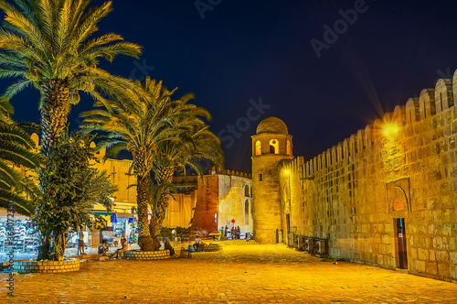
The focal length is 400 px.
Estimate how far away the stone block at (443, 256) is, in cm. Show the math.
Endpoints: (435, 256), (449, 256)
True size: about 31.7 cm
Apparent size = 449 - 435 = 14 px
Distance = focal length * true size / apparent size = 400 * 31.7 / 14 = 905.7 cm
